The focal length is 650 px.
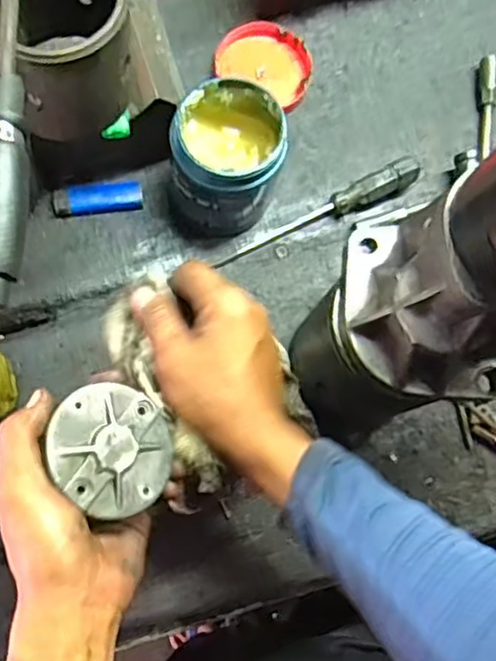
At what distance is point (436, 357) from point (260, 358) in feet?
0.34

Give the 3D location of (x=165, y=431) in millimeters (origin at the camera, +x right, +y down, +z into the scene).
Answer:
(-51, 62, 387)

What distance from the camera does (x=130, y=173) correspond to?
2.015 ft

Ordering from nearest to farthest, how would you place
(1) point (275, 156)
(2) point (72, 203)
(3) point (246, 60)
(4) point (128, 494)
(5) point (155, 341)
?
1. (4) point (128, 494)
2. (5) point (155, 341)
3. (1) point (275, 156)
4. (2) point (72, 203)
5. (3) point (246, 60)

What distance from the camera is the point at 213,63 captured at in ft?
2.11

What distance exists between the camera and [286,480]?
366 mm

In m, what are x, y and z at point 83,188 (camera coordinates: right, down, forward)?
(-0.152, -0.128, 0.590)

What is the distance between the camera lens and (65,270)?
57.6 cm

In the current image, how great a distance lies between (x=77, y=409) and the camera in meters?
0.36

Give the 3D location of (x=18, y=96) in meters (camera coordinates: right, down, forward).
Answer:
(-0.124, -0.124, 0.347)

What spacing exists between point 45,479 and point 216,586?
0.785ft

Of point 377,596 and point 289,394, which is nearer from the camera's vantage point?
point 377,596

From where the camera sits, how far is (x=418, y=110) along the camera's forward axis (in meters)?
0.67

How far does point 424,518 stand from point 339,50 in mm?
503

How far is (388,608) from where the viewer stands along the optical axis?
329 millimetres

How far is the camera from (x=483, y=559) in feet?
1.11

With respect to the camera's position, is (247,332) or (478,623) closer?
(478,623)

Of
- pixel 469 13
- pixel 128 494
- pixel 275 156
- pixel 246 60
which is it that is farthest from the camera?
pixel 469 13

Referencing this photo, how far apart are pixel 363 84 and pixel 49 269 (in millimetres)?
358

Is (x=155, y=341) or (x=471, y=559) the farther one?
(x=155, y=341)

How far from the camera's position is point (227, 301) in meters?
0.40

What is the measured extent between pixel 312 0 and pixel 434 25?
0.13 m

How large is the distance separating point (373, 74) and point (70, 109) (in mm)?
376
